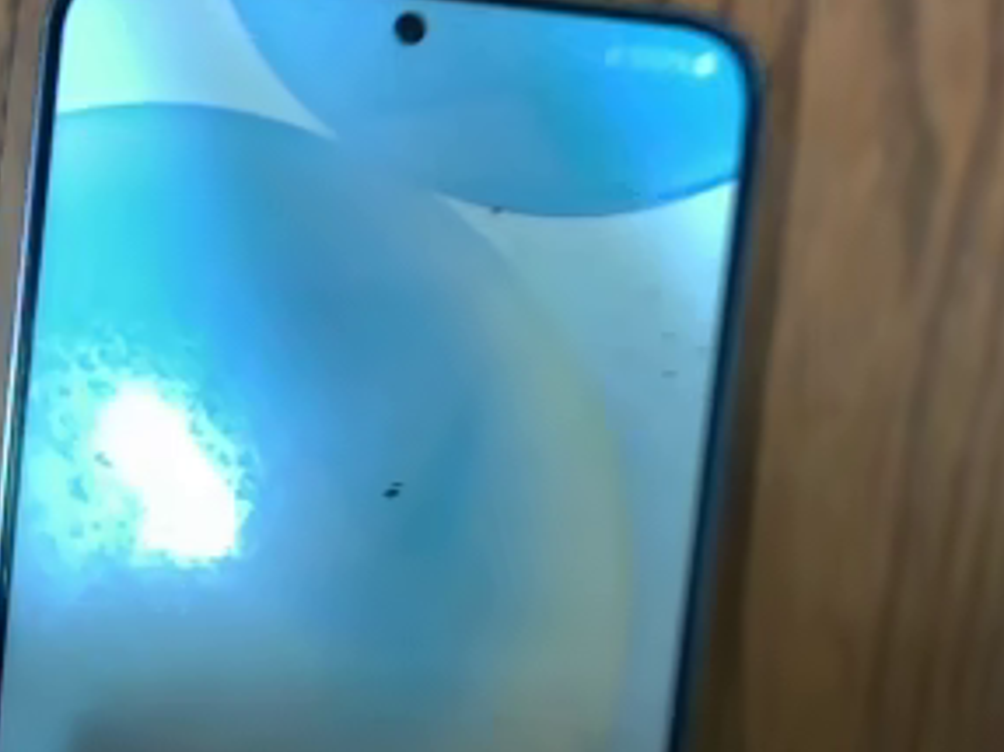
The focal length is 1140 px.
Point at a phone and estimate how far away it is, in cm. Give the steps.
Location: (369, 515)
Edges: (3, 509), (710, 580)
Apparent span = √((710 - 3)² + (580 - 509)²) = 711 px
Real span ≈ 7.6 cm
Distance from the camera = focal length × real span / apparent span = 1140 × 7.6 / 711 = 12.2 cm
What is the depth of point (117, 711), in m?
0.121
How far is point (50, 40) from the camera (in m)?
0.124
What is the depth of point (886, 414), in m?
0.131
